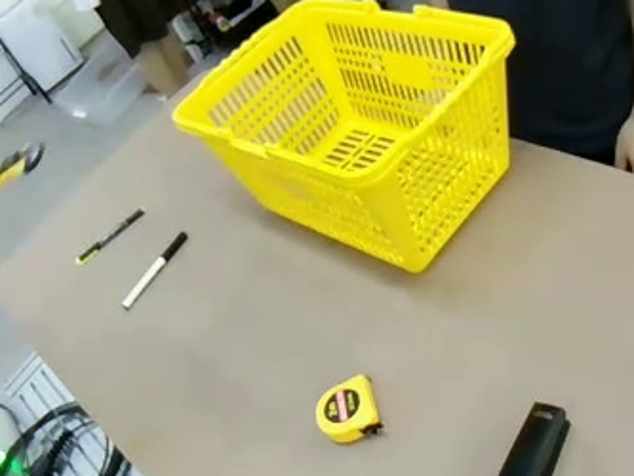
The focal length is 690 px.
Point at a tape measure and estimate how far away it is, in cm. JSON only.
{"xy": [349, 416], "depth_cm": 65.7}
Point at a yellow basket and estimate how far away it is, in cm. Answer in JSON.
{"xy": [358, 115], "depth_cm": 94.7}
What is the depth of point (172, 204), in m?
1.02
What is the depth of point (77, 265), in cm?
101.9
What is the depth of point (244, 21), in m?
3.14
